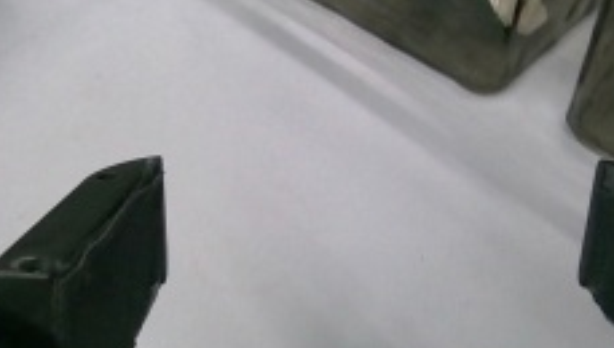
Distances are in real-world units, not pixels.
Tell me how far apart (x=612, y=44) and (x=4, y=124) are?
21.7cm

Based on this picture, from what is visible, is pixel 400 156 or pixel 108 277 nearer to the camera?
pixel 108 277

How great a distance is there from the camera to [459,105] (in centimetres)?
20.1

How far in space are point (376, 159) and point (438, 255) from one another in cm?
4.0

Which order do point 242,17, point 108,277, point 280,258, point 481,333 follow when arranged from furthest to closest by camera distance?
point 242,17
point 280,258
point 481,333
point 108,277

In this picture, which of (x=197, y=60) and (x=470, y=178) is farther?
(x=197, y=60)

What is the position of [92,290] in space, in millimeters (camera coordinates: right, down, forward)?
(-26, 14, 71)

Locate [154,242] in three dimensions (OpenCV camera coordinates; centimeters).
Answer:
(-2.3, 1.0, 9.0)

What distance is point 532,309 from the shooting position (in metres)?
0.155

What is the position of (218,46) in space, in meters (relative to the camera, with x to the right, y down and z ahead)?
(-0.036, -0.053, 0.240)

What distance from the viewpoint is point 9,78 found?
248 millimetres

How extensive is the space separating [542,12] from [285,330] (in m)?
0.130

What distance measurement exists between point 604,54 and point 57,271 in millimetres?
148

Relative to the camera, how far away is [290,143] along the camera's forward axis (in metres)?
0.202

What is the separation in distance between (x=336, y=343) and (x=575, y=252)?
71 mm

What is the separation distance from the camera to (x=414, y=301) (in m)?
0.162

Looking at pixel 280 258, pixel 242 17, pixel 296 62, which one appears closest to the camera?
pixel 280 258

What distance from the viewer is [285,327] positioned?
6.41 inches

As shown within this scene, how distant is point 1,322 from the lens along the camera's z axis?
6.5 centimetres

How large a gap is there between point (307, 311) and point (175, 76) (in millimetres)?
116

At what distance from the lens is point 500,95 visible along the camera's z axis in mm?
201

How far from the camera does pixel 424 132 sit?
7.74 inches

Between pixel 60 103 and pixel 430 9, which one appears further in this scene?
pixel 60 103
